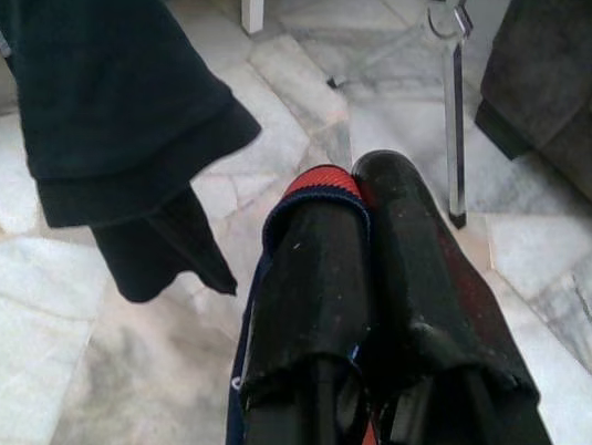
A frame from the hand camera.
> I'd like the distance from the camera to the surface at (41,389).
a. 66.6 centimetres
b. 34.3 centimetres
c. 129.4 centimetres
a.
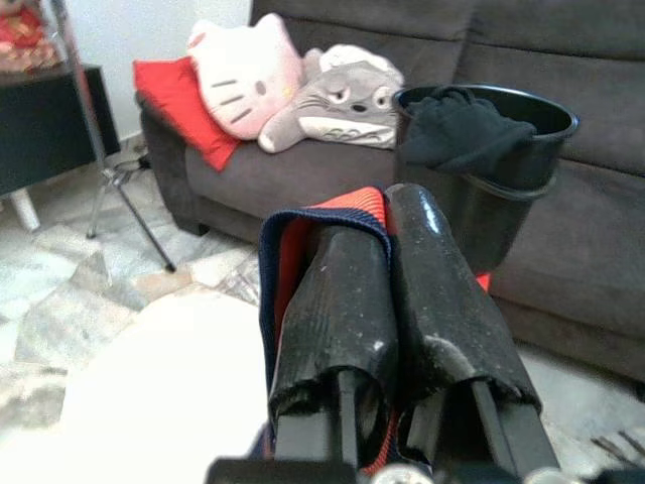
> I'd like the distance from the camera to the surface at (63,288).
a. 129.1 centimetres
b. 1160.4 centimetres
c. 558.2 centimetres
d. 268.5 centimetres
a.
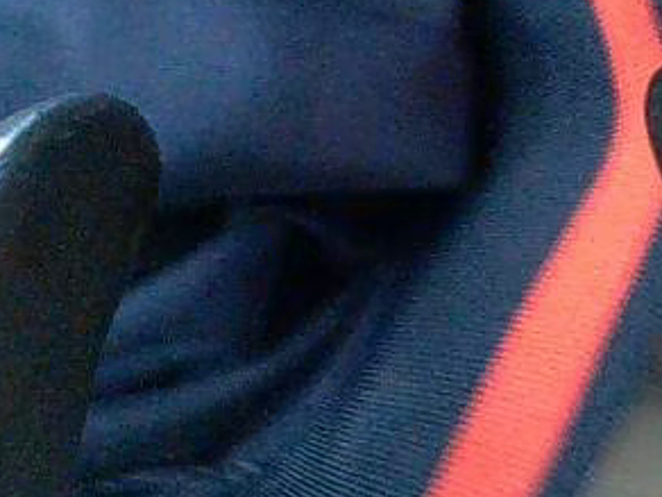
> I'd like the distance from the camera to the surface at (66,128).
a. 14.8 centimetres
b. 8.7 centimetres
b.
